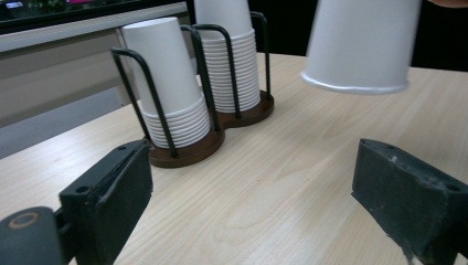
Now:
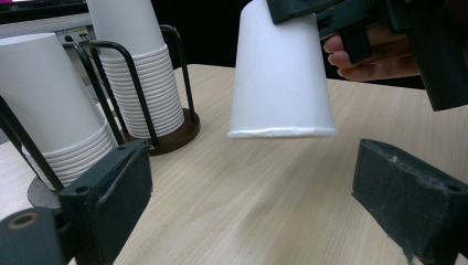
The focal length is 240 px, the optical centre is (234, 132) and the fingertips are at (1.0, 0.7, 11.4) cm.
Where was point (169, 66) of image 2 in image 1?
[253, 49]
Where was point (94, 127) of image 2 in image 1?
[195, 97]
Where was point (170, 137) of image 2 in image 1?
[250, 112]
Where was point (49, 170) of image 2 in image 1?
[165, 129]
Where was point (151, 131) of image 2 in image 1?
[236, 106]
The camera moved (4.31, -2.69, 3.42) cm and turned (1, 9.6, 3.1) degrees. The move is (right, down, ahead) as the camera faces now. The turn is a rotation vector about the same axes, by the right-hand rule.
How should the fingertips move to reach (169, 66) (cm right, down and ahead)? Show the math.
Same point in image 1: (253, 49)
Lens distortion: small
Corrected for the turn = (253, 49) rotated by (-1, -9.6, -3.1) degrees = (208, 54)
Shift in x = 208 - 169 = 39 px
Pixels from centre = 208 - 234 = -26 px
Depth = (focal length × move right - pixels from centre × move ahead) / shift = (240 × 4.31 - (-26) × 3.42) / 39 = (1034.4 - (-88.92)) / 39 = 1123.32 / 39 = 28.8 cm
Right of the camera = (x - centre x) × depth / focal length = (169 - 234) × 28.8 / 240 = -7.8 cm
Down from the camera = (y - centre y) × depth / focal length = (66 - 132) × 28.8 / 240 = -7.9 cm
From the fingertips = (right, down, depth) - fingertips = (-7.8, -7.9, 28.8) - (1.0, 0.7, 11.4) = (-8.8, -8.6, 17.4) cm
Between the fingers? no
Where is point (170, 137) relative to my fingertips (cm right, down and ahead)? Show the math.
Same point in image 1: (250, 112)
Lens distortion: small
Corrected for the turn = (250, 112) rotated by (-1, -9.6, -3.1) degrees = (209, 116)
Shift in x = 209 - 170 = 39 px
Pixels from centre = 209 - 234 = -25 px
Depth = (focal length × move right - pixels from centre × move ahead) / shift = (240 × 4.31 - (-25) × 3.42) / 39 = (1034.4 - (-85.5)) / 39 = 1119.9 / 39 = 28.7 cm
Right of the camera = (x - centre x) × depth / focal length = (170 - 234) × 28.7 / 240 = -7.7 cm
Down from the camera = (y - centre y) × depth / focal length = (137 - 132) × 28.7 / 240 = 0.6 cm
From the fingertips = (right, down, depth) - fingertips = (-7.7, 0.6, 28.7) - (1.0, 0.7, 11.4) = (-8.7, -0.1, 17.3) cm
Between the fingers? no
